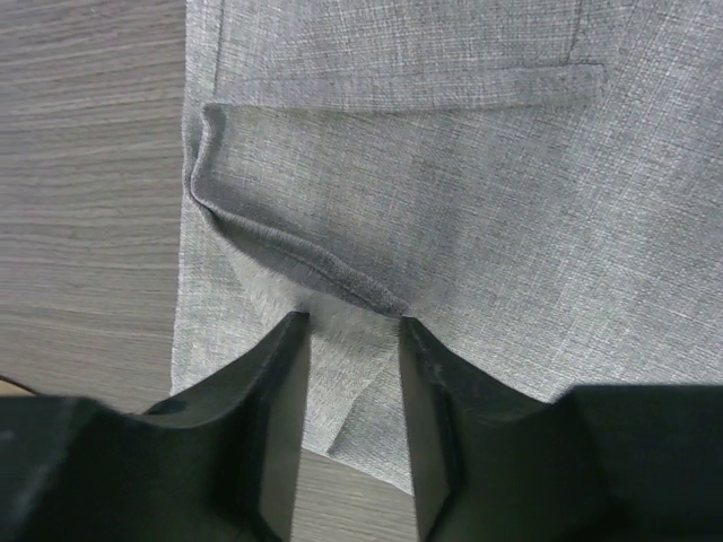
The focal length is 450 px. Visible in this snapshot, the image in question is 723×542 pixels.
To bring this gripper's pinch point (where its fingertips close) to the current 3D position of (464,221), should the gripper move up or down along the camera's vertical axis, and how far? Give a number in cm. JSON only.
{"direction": "up", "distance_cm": 3.5}

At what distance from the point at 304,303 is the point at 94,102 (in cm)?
11.5

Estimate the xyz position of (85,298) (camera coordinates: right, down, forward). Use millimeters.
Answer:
(-136, 12, 216)

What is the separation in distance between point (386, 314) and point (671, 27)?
11.4 cm

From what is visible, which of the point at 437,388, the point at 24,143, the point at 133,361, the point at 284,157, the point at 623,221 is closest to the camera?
the point at 437,388

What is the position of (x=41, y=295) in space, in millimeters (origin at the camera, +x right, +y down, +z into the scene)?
(-165, 11, 225)

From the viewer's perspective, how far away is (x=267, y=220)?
161mm

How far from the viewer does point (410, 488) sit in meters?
0.182

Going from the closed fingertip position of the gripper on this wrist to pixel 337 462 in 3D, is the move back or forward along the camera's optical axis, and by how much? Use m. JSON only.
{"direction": "forward", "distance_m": 0.058}

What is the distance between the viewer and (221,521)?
0.065 m

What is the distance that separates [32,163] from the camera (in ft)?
0.633

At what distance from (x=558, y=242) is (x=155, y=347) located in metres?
0.185

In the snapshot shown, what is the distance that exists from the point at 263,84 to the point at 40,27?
96 millimetres

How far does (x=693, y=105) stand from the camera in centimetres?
11.4

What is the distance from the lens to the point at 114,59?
161 mm

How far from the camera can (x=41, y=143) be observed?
0.187 m

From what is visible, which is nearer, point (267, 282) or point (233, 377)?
point (233, 377)

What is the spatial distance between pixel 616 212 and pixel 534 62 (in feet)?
0.160

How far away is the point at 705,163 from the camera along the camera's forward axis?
11.8cm

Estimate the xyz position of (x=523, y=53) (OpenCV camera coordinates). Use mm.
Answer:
(45, -61, 122)

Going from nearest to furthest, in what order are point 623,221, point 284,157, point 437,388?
point 437,388 → point 623,221 → point 284,157

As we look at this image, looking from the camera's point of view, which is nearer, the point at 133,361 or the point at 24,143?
the point at 24,143

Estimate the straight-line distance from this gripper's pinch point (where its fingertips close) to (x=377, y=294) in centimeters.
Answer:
1.6

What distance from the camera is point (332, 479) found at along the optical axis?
0.213 m

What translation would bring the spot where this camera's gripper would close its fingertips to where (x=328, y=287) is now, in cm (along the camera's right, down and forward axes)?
(-0.9, -1.3, 0.9)

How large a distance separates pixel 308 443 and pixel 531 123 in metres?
0.149

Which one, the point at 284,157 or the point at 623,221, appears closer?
the point at 623,221
